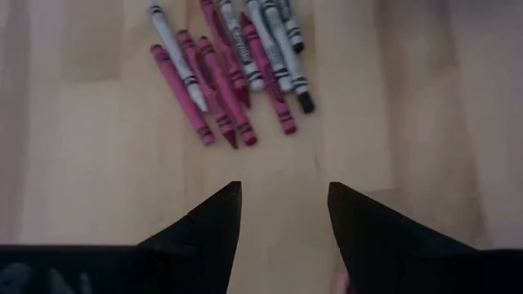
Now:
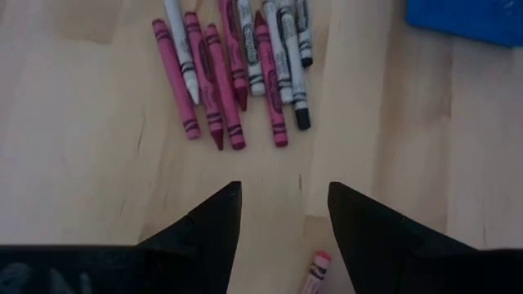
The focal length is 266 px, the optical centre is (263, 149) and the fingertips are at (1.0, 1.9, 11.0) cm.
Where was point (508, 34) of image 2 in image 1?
out of view
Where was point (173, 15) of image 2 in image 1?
[166, 37]
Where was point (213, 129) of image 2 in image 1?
[224, 131]
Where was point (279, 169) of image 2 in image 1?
[293, 156]
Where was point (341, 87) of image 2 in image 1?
[337, 63]
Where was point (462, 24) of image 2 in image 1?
out of view
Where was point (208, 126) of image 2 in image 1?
[219, 129]
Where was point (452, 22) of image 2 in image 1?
out of view
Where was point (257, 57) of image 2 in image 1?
[250, 56]
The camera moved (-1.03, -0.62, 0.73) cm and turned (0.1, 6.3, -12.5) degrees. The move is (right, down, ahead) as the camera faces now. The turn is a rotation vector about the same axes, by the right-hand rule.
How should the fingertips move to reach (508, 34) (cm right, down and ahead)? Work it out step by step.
In image 1: out of view, so can't triangulate
Depth ≈ 17.6 cm
Right of the camera ≈ 16.4 cm
Down from the camera ≈ -7.7 cm
Offset = (right, down, depth) - fingertips = (16.4, -7.7, 17.6) - (1.0, 1.9, 11.0) = (15.4, -9.6, 6.6) cm
Between the fingers? no
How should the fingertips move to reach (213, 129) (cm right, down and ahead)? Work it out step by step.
In image 1: (224, 131)
Lens distortion: small
Without the rotation = (224, 131) rotated by (-0.1, -6.3, 12.5) degrees = (199, 120)
Parallax in x = 199 - 213 = -14 px
Pixels from centre = 199 - 263 = -64 px
Depth = (focal length * move right - pixels from centre * move ahead) / parallax = (266 * (-1.03) - (-64) * 0.73) / (-14) = (-273.98 - (-46.72)) / (-14) = -227.26 / (-14) = 16.2 cm
Right of the camera = (x - centre x) * depth / focal length = (213 - 263) * 16.2 / 266 = -3.0 cm
Down from the camera = (y - centre y) * depth / focal length = (129 - 149) * 16.2 / 266 = -1.2 cm
Offset = (right, down, depth) - fingertips = (-3.0, -1.2, 16.2) - (1.0, 1.9, 11.0) = (-4.0, -3.1, 5.2) cm
Between the fingers? no
